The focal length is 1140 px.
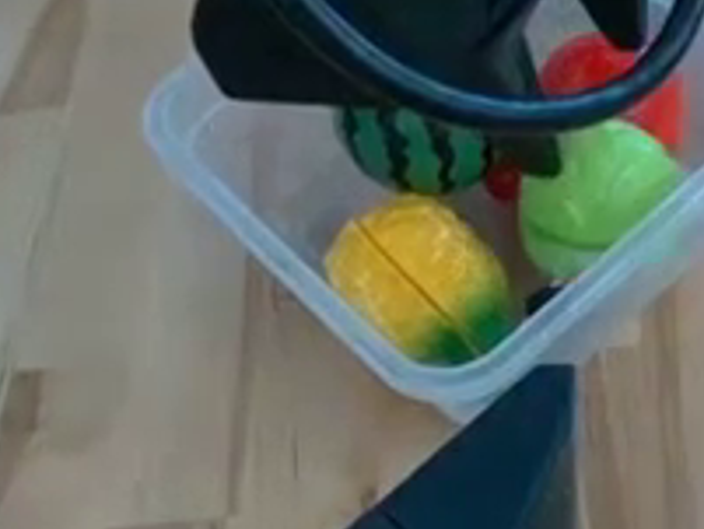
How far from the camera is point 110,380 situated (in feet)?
1.408

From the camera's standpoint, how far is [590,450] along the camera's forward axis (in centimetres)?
35.7

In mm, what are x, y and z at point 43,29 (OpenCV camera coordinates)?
(-134, -107, 558)

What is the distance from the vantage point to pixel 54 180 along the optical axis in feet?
1.633

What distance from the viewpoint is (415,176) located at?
1.287ft

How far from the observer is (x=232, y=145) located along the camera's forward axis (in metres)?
0.436

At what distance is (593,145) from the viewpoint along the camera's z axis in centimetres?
35.2

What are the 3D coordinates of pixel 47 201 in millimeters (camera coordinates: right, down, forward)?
(-116, -26, 492)

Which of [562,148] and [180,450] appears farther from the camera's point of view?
[180,450]

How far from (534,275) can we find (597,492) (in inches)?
3.32

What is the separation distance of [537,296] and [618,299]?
0.043 meters

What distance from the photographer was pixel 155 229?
46.6 cm

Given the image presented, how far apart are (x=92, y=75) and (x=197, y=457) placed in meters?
0.204

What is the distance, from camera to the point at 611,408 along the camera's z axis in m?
0.364

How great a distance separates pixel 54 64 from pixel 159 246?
0.129 metres

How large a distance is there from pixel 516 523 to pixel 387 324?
29.6cm

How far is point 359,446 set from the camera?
0.385 meters

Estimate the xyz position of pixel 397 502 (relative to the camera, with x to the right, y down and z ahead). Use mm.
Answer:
(3, 16, 80)

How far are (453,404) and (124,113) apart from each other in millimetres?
237
